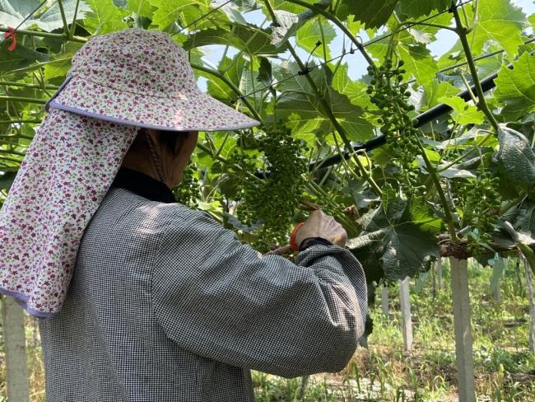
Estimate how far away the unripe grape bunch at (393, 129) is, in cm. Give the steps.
Edge pixels: (383, 62), (411, 185)
Real size: about 27.7 cm
Size in the image = sqrt((411 - 383)^2 + (185 - 62)^2) = 126 px
Focal length: about 660 px
Distance = focal length * real size / size in the image = 660 * 27.7 / 126 = 145.1 cm
